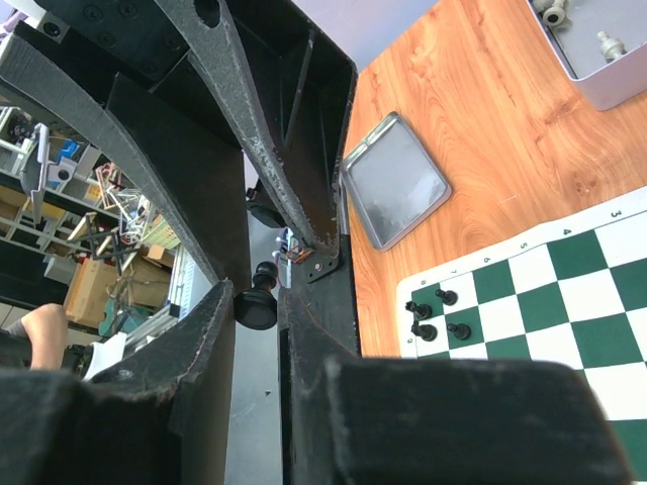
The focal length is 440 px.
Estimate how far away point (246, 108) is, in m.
0.131
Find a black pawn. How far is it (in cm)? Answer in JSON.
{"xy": [462, 330], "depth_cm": 41.5}
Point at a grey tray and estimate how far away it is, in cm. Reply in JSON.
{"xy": [393, 181], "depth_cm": 58.0}
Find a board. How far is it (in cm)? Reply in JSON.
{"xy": [583, 293], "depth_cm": 34.7}
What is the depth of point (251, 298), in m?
0.141
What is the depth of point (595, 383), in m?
0.319
